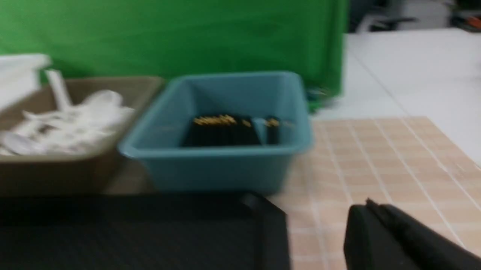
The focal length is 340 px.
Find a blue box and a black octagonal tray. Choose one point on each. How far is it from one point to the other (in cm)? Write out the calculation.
Blue box: pixel (218, 169), depth ≈ 41.8 cm
Black octagonal tray: pixel (131, 233), depth ≈ 40.8 cm
Difference across the image ≈ 12.7 cm
Depth difference = 41.8 - 40.8 = 1.0 cm
Total distance = sqrt(difference across the image^2 + depth difference^2) = sqrt(12.7^2 + 1.0^2) = 12.7 cm
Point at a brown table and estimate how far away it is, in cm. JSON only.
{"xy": [375, 161], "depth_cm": 53.1}
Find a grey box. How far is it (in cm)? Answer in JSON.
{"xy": [56, 173], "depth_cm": 42.4}
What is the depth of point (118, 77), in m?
0.685
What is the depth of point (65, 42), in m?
0.671
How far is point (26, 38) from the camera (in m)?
0.667
